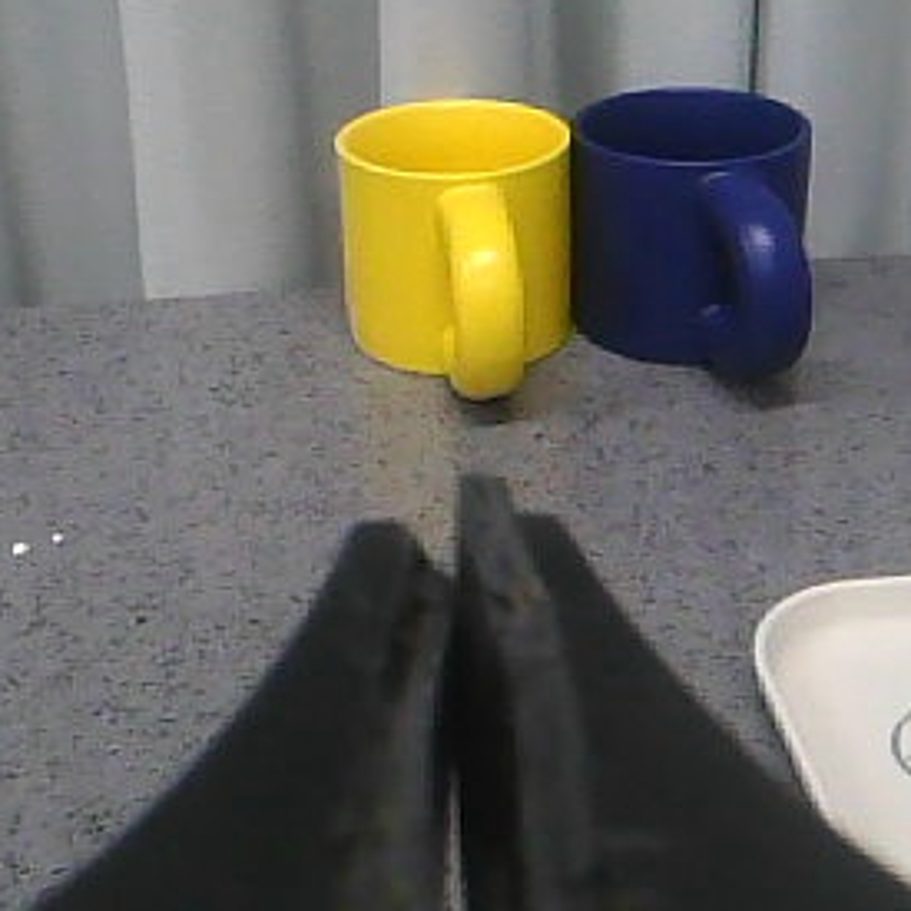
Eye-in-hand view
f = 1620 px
Input: How much jaw opening does the yellow mug require?
Output: Roughly 0.083 m.
Input: How far away from the viewer does the yellow mug sit?
Output: Roughly 0.569 m.
